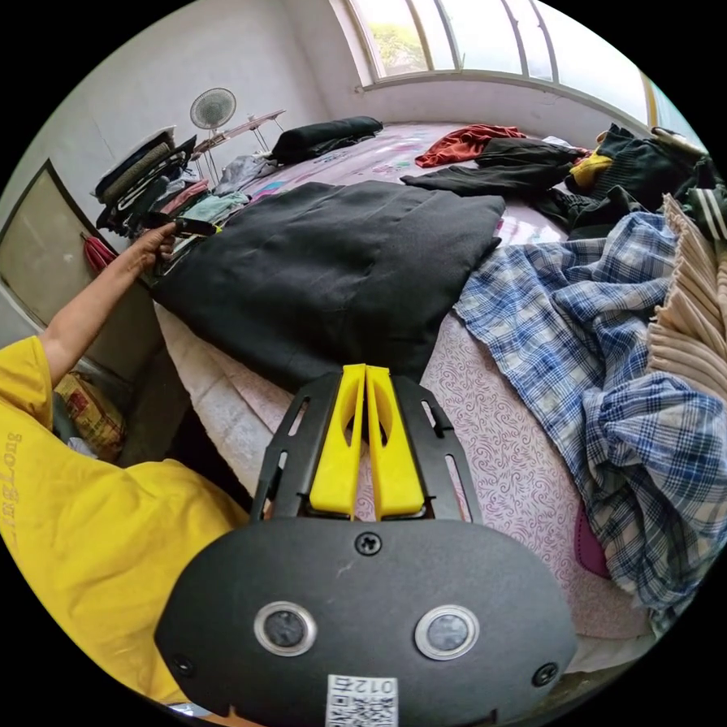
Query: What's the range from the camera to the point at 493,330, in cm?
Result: 19.8cm.
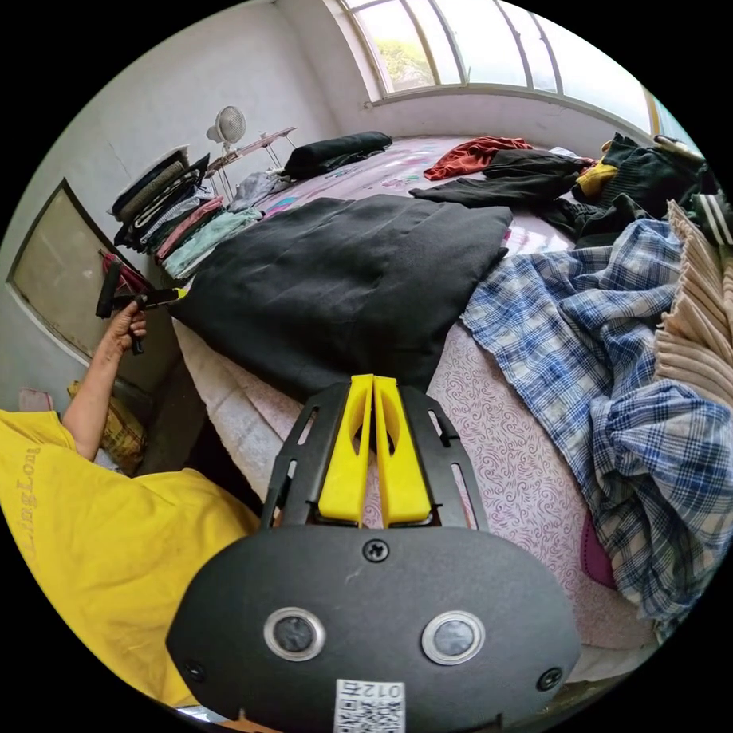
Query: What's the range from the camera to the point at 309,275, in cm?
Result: 29.4cm.
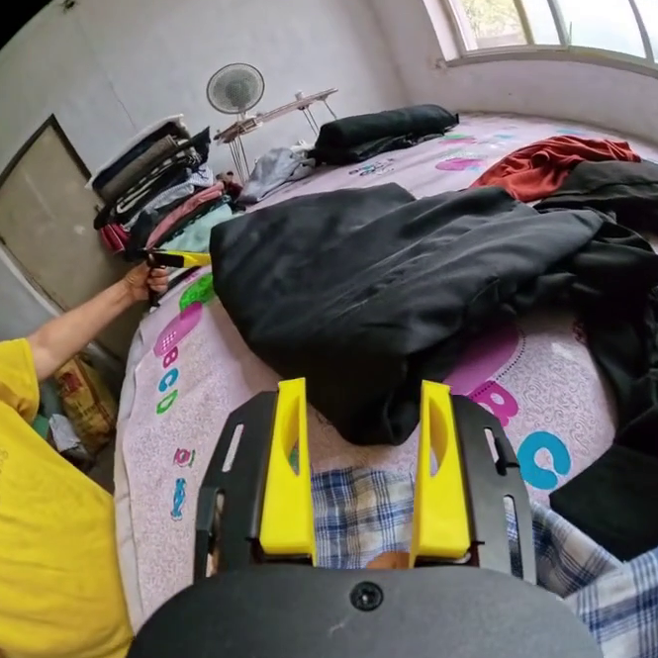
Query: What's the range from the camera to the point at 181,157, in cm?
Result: 95.1cm.
